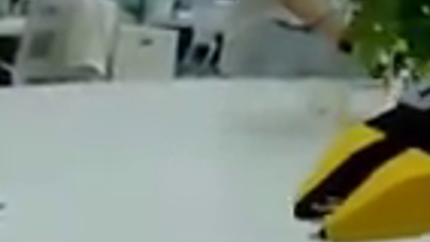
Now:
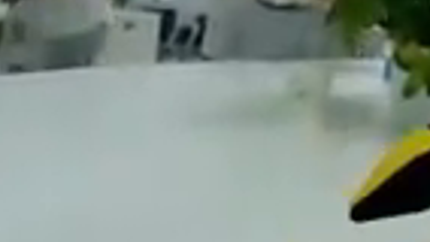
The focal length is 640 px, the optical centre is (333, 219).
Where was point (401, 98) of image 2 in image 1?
hidden
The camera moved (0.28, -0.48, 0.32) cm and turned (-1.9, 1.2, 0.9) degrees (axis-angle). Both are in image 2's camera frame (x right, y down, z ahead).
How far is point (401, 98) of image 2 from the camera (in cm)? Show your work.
Same point in image 1: hidden, so can't triangulate
Estimated depth ≈ 90.2 cm
